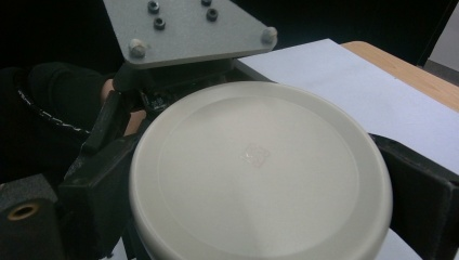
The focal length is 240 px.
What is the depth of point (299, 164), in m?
0.073
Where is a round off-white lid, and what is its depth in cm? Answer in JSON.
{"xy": [260, 183], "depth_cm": 6.9}
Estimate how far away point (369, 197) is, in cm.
6.5
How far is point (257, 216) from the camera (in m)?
0.063
